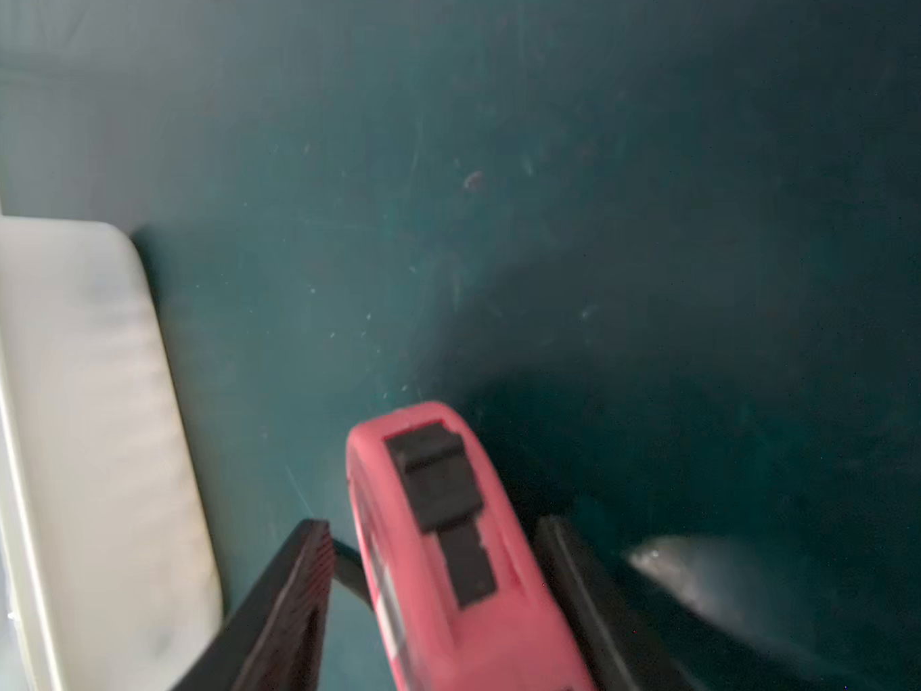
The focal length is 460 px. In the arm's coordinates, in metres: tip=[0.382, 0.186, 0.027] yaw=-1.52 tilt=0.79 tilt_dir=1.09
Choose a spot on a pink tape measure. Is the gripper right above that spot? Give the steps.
Pink tape measure: pixel (452, 555)
Where the gripper would land: (491, 516)
Offset right in the picture ≈ 0.017 m, after correcting for the viewing angle (in raw pixels, the point is left of the landing spot)
Offset up in the picture ≈ 0.017 m, after correcting for the viewing angle (in raw pixels, the point is below the landing spot)
Picture right, in the arm's axes = (cos(yaw), sin(yaw)) = (cos(-1.52), sin(-1.52)) = (0.051, -0.999)
Picture up, in the arm's axes = (-sin(yaw), cos(yaw)) = (0.999, 0.051)
Move = offset right × picture right + offset up × picture up = 0.017 × (0.051, -0.999) + 0.017 × (0.999, 0.051) = (0.018, -0.016) m
Target = tip + move = (0.382, 0.186) + (0.018, -0.016) = (0.400, 0.170) m
Length of the move = √(0.018² + (-0.016)²) = 0.024 m
Lined up (within 0.02 m)? 0.024 ≥ 0.02, so no
